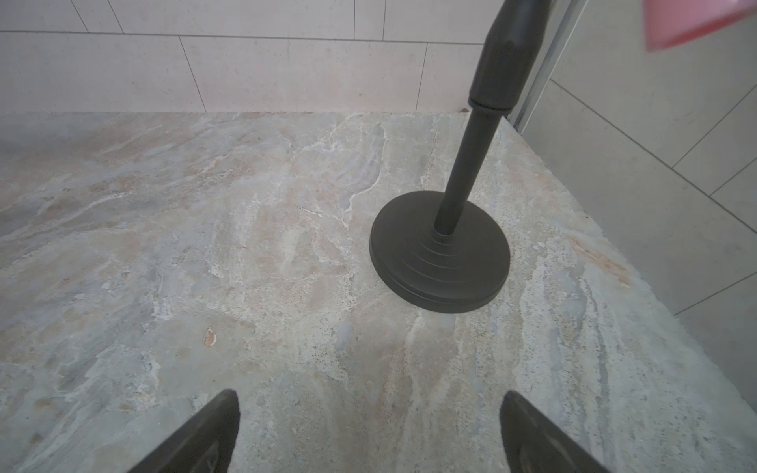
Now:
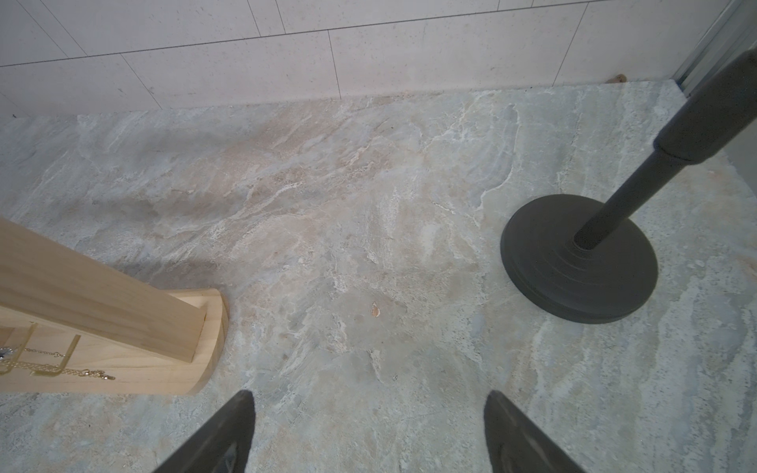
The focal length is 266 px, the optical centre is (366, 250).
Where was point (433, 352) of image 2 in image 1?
[286, 379]
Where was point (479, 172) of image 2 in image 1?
[349, 177]
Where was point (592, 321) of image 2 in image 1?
[461, 309]
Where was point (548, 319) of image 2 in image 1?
[420, 315]
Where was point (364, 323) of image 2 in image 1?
[189, 358]
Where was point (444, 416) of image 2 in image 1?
[294, 471]
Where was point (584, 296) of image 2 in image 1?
[450, 281]
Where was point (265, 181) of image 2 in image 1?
[76, 192]
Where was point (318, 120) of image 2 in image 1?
[170, 129]
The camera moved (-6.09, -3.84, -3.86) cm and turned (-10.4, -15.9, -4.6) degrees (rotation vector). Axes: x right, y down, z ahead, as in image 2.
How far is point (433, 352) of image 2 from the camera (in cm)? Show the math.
Same point in image 1: (286, 379)
Lens distortion: small, but non-square pixels can throw off triangulation
Depth ≈ 21.8 cm
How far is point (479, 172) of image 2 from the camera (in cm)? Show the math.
Same point in image 1: (349, 177)
Lens distortion: small
Without the rotation = (349, 177) rotated by (10.4, 15.9, 4.6) degrees = (434, 121)
Disparity in y = 121 - 172 = -51 px
Pixels from centre = 121 - 250 = -129 px
Depth = (focal length · move down - pixels from centre · move ahead) / disparity = (266 · (-3.84) - (-129) · (-3.86)) / (-51) = (-1021.44 - 497.94) / (-51) = -1519.38 / (-51) = 29.8 cm
